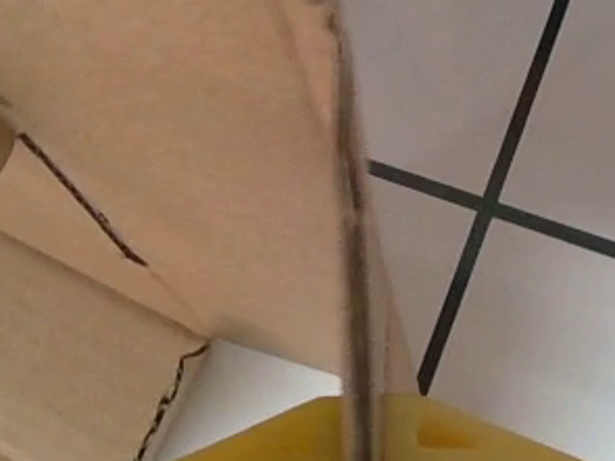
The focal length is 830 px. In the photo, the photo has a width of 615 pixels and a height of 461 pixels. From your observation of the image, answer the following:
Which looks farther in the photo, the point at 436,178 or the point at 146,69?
the point at 436,178

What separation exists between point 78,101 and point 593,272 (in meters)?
0.14

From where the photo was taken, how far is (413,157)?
21.5 centimetres

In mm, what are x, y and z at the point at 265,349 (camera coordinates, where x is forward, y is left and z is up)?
(209, 10, -29)

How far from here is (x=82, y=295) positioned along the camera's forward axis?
0.23 metres

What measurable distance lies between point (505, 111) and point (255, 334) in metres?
0.09

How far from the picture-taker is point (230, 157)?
107 millimetres

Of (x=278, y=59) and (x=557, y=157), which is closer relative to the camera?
(x=278, y=59)

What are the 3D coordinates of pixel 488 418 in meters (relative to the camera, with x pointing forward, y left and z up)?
(0.197, -0.043, -0.044)

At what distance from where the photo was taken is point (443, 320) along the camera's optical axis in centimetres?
20.5

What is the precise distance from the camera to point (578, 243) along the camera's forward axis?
199mm

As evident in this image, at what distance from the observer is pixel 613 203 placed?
19.8 cm

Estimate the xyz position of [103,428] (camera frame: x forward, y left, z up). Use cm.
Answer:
(22.3, 5.3, -5.1)

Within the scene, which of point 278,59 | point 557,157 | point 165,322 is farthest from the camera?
point 165,322

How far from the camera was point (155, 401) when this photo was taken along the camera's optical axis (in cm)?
22.1

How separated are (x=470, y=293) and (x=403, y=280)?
17 millimetres

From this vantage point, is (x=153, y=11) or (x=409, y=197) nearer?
(x=153, y=11)

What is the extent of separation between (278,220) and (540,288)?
0.10 meters

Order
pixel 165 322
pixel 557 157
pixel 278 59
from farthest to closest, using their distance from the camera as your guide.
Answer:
pixel 165 322, pixel 557 157, pixel 278 59

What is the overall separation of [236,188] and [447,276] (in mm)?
102

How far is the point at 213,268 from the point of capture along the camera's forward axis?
158mm

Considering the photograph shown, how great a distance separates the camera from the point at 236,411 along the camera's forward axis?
215 mm
